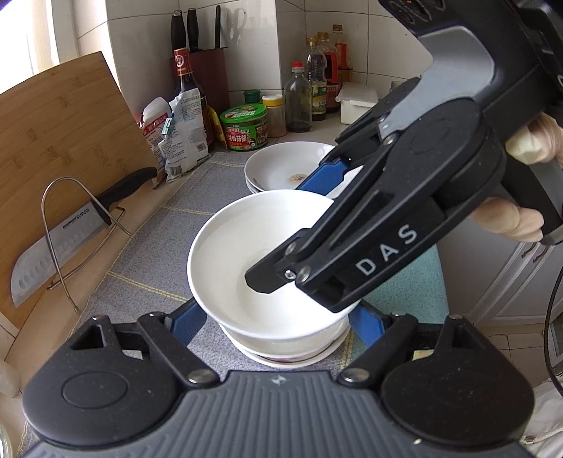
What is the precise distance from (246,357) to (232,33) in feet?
2.144

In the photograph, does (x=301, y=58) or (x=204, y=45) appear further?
(x=301, y=58)

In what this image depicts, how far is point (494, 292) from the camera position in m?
0.751

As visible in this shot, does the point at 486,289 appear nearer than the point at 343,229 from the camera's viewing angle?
No

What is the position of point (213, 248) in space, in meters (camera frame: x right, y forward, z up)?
(-0.043, 0.171, -0.008)

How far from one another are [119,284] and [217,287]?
0.721 ft

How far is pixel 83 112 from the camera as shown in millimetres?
274

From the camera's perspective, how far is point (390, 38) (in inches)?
27.36

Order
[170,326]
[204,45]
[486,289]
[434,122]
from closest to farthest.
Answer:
1. [434,122]
2. [170,326]
3. [204,45]
4. [486,289]

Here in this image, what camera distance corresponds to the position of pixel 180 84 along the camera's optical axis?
0.440m

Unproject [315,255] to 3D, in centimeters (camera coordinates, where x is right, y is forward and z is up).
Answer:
(1.2, 8.7, -0.6)

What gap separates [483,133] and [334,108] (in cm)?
75.2

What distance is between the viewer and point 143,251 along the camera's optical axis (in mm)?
334

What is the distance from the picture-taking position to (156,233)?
0.362 meters

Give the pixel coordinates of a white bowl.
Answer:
[232,254]

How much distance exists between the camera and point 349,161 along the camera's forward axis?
167 mm

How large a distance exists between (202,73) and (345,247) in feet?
1.865

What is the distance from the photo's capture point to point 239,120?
0.490 m
